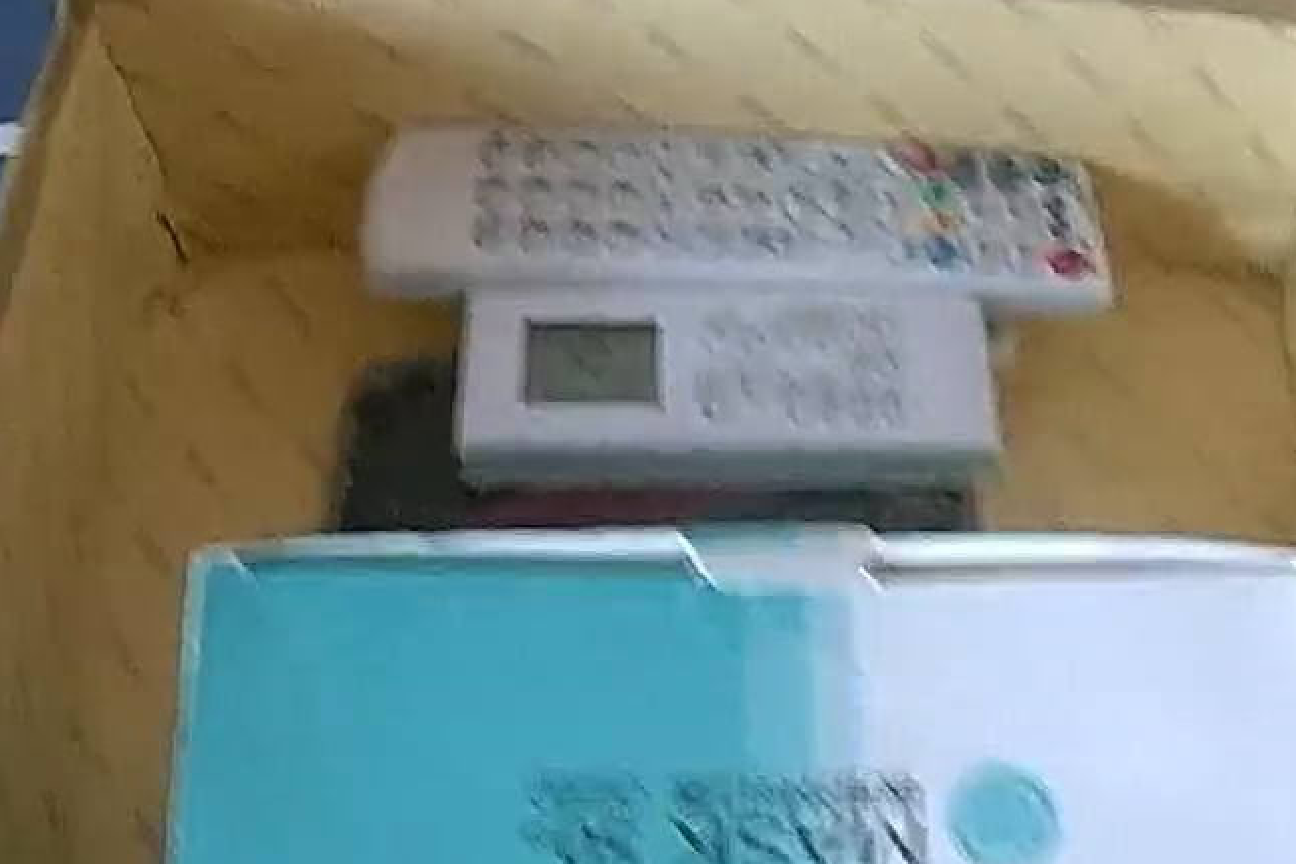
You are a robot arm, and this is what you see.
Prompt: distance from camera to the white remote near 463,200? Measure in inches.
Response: 13 in

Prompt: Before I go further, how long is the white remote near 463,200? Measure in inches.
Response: 7 in

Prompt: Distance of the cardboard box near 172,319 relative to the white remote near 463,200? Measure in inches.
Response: 4 in

